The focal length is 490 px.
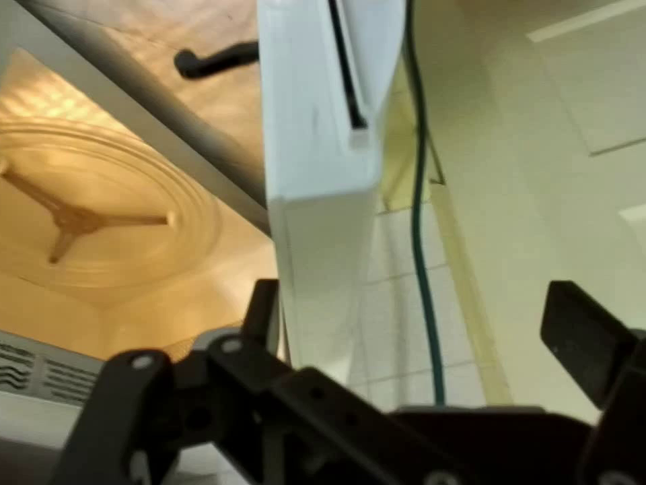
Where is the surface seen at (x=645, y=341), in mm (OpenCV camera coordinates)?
(78, 24, 120)

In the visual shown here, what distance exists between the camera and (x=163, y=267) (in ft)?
1.781

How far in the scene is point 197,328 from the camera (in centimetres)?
55.7

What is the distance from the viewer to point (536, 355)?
50.2cm

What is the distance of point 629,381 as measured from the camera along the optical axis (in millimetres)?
96

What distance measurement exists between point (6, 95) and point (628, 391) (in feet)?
1.257

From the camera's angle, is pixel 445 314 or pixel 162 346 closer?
pixel 445 314

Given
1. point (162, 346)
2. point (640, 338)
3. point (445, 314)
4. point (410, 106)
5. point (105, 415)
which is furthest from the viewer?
point (162, 346)

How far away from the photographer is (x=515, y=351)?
505mm

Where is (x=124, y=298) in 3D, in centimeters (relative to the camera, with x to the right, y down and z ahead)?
(-23.4, 6.6, 58.1)

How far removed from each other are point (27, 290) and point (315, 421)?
0.551 m

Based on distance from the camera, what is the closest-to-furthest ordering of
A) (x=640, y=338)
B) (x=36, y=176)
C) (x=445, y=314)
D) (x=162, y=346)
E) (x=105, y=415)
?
(x=105, y=415), (x=640, y=338), (x=36, y=176), (x=445, y=314), (x=162, y=346)

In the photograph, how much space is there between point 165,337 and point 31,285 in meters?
0.153

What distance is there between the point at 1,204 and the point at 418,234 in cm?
40.8

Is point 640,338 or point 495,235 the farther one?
point 495,235

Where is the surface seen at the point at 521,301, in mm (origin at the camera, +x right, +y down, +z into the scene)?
(215, 64, 537)

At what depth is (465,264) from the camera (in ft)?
1.812

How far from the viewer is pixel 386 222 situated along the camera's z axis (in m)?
0.580

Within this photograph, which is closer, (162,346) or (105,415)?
(105,415)

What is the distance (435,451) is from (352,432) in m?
0.014

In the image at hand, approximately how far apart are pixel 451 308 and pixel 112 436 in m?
0.459

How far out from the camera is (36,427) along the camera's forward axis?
0.268 meters

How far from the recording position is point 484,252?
56.7 centimetres
